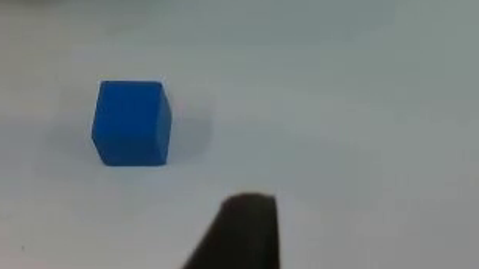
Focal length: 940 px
Q: What gripper opening do I need for the small blue cube at (131, 123), in centimeters?
A: 3.7 cm.
